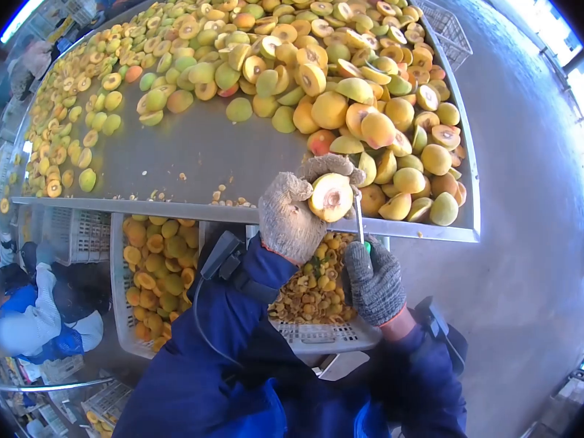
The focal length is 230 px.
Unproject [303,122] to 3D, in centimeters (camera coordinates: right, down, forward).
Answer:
(2.2, -18.2, 39.8)

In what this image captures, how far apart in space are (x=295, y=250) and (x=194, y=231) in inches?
16.91

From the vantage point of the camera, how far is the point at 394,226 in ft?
1.18

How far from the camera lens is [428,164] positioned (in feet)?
1.21

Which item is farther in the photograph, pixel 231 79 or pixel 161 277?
pixel 161 277

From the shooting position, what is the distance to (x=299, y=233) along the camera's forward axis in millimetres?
268

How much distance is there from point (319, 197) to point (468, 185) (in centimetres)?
36.6

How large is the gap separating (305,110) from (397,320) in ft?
1.24

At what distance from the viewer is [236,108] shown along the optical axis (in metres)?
0.42

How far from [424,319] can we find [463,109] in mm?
490

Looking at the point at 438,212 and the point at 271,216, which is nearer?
the point at 271,216

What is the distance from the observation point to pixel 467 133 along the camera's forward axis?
14.94 inches

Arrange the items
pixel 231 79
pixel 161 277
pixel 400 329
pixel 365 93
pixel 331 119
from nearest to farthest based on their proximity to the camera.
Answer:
pixel 400 329 < pixel 365 93 < pixel 331 119 < pixel 231 79 < pixel 161 277

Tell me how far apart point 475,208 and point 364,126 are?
0.30m

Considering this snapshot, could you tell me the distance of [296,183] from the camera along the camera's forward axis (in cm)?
24.9

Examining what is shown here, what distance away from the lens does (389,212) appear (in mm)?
367

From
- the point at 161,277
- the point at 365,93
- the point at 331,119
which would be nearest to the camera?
the point at 365,93

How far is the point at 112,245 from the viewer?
1.793 feet

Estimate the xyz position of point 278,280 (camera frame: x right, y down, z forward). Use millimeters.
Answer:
(-18, 78, 281)

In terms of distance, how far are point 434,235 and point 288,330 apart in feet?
1.65

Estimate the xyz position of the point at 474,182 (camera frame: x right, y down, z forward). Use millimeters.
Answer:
(396, -83, 364)

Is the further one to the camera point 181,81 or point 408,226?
point 181,81

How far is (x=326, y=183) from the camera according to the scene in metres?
0.26
